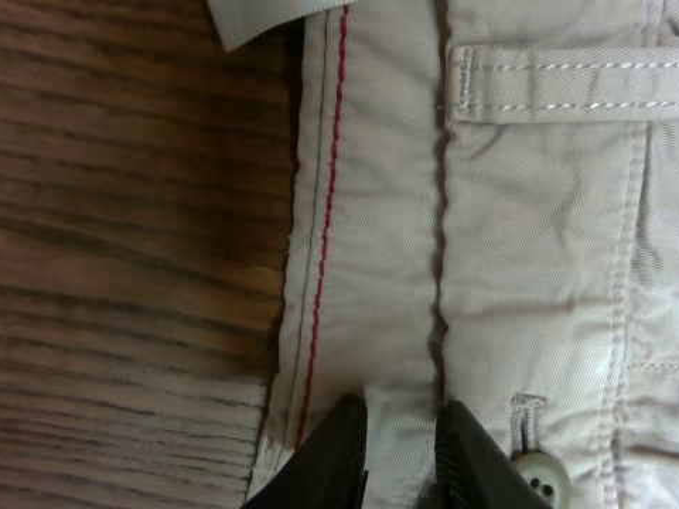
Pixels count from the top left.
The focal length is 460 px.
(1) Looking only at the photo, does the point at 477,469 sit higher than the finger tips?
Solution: No.
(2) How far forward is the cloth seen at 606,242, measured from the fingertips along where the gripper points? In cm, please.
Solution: Around 1.7 cm forward.
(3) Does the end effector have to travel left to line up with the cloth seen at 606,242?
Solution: no
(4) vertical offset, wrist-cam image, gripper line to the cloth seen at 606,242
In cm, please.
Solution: 3.3 cm up in the wrist view.
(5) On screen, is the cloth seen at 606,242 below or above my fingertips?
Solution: In the image, the cloth seen at 606,242 is above the fingertips.
